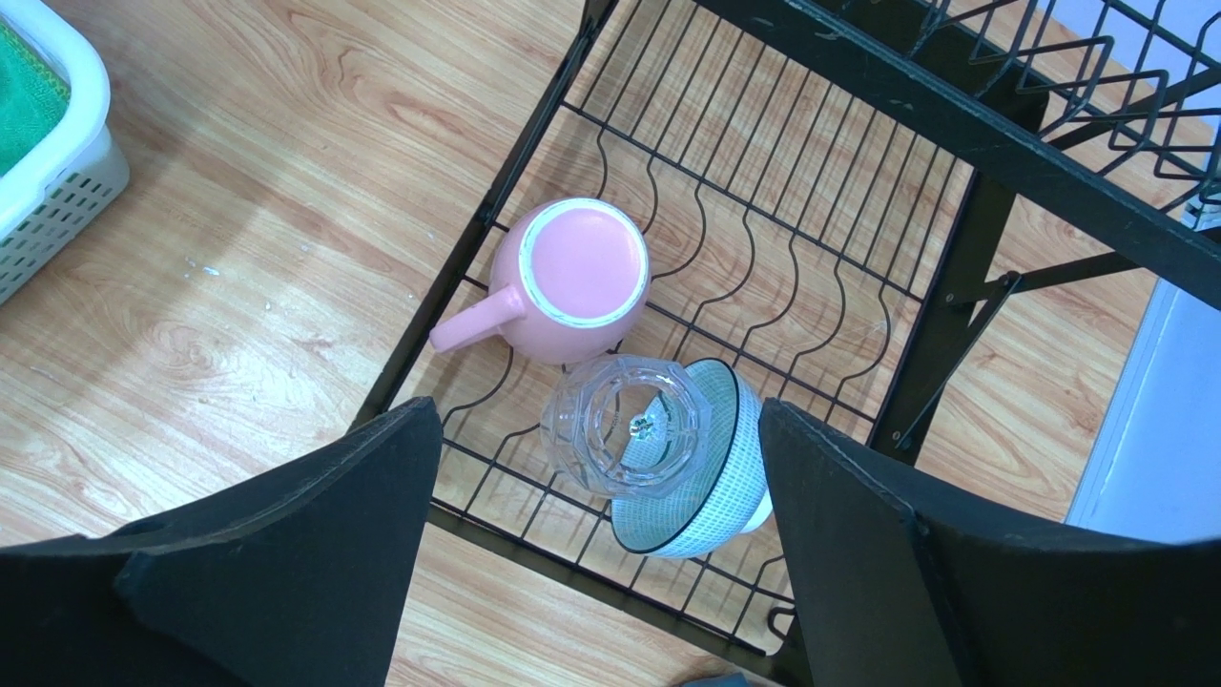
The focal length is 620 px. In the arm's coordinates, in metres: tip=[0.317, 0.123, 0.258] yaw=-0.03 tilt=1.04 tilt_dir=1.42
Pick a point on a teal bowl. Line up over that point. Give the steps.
Teal bowl: pixel (711, 472)
Where the gripper would land: (530, 426)
Gap right in the picture ≈ 0.076 m
Gap up in the picture ≈ -0.023 m
Picture right, in the arm's axes = (cos(yaw), sin(yaw)) = (cos(-0.03), sin(-0.03)) = (1.000, -0.030)
Picture up, in the arm's axes = (-sin(yaw), cos(yaw)) = (0.030, 1.000)
Move = gap right × picture right + gap up × picture up = 0.076 × (1.000, -0.030) + (-0.023) × (0.030, 1.000) = (0.075, -0.025) m
New position = tip + move = (0.317, 0.123) + (0.075, -0.025) = (0.392, 0.098) m
Distance to move = √(0.075² + (-0.025)²) = 0.079 m
Lined up before the move (within 0.02 m)? 0.079 ≥ 0.02, so no
